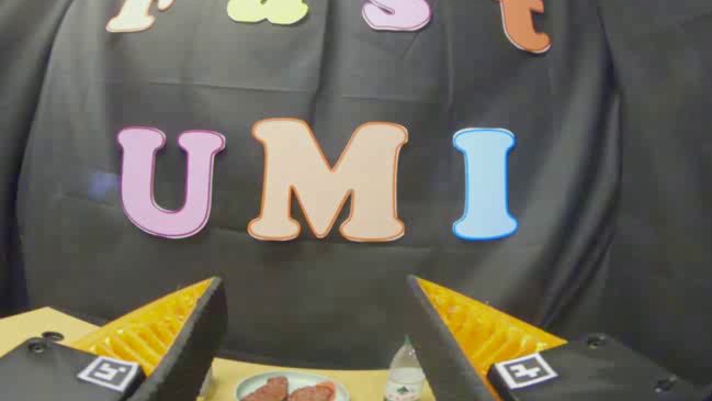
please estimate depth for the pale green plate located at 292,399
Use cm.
Approximately 55.3 centimeters
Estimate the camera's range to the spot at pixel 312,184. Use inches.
Approximately 30.8 inches
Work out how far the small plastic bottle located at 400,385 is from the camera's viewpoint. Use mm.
Approximately 492 millimeters
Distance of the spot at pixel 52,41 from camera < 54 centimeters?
No
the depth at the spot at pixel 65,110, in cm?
Approximately 73.2 centimeters
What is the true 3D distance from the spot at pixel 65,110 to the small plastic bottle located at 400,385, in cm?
Approximately 108.6 centimeters
